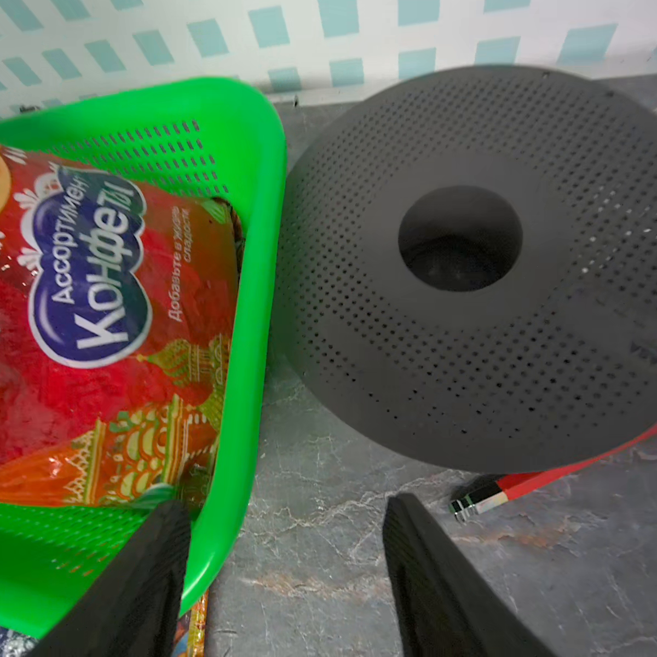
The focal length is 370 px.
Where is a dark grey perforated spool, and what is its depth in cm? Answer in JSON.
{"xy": [514, 375], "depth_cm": 15.4}
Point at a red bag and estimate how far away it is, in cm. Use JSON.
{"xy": [4, 361], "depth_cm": 18.0}
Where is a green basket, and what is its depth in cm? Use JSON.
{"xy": [4, 562], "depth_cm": 16.8}
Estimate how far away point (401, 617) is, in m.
0.083
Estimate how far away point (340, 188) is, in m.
0.209
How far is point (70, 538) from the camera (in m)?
0.188
